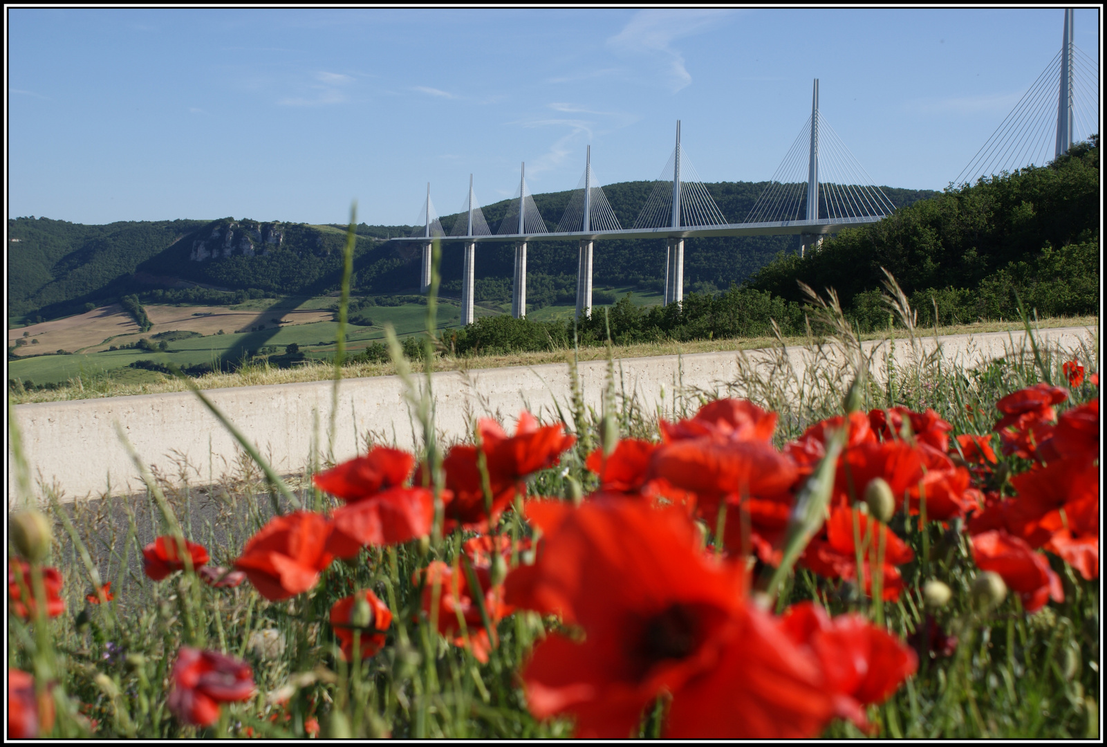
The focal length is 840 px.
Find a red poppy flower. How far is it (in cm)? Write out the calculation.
Position in the image: (657, 631)
Edge pixels: (537, 560), (821, 728)
Apparent span = sqrt((821 - 537)**2 + (728 - 560)**2) = 330 px
True span ~ 7.0 cm
Distance from the camera = focal length * true span / apparent span = 840 * 7.0 / 330 = 17.8 cm
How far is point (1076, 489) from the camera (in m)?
0.189
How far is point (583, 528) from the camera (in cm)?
17.9
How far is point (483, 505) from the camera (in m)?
0.189
